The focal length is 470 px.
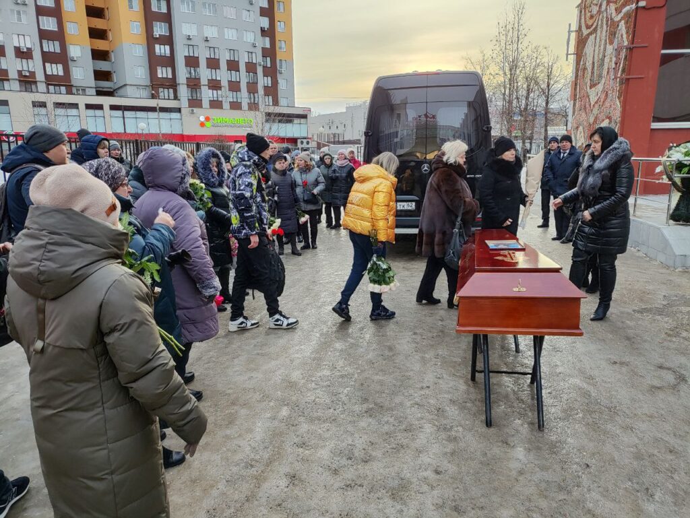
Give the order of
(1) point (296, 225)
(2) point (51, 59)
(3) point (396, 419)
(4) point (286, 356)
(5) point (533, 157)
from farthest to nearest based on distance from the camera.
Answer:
(2) point (51, 59) > (5) point (533, 157) > (1) point (296, 225) > (4) point (286, 356) > (3) point (396, 419)

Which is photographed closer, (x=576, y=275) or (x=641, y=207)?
(x=576, y=275)

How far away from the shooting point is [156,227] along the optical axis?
262cm

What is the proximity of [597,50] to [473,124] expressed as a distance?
28.7ft

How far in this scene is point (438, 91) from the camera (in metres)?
7.67

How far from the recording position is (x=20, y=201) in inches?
129

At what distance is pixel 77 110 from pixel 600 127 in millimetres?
54323

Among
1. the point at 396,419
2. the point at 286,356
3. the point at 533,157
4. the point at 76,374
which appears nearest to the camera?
the point at 76,374

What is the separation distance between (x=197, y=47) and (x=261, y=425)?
195 ft

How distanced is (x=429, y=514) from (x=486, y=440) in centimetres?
78

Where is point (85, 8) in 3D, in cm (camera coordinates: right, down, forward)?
(-2845, -2746, 5100)

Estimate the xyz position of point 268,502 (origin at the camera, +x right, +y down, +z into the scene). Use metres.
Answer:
(-0.42, 1.32, 2.53)

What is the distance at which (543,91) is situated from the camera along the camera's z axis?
22.9 meters

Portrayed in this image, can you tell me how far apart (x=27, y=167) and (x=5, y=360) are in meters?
2.26

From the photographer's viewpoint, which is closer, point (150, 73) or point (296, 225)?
point (296, 225)

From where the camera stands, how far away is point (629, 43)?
11328 millimetres

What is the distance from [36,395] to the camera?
1689 mm

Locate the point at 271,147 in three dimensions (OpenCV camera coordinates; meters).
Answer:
(-0.82, -1.25, 5.20)

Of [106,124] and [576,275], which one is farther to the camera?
[106,124]

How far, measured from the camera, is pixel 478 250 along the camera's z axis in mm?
3865

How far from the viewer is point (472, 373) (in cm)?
376

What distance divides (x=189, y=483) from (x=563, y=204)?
4911 mm

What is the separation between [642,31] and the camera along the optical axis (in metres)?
11.1
